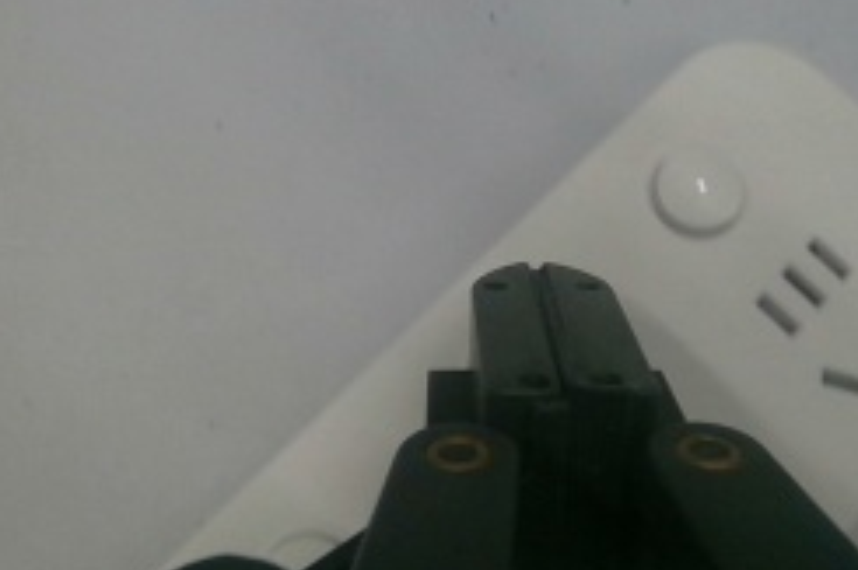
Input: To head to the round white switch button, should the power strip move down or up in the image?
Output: up
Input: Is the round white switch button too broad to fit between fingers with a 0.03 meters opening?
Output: No.
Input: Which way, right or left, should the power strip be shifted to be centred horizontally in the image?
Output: left
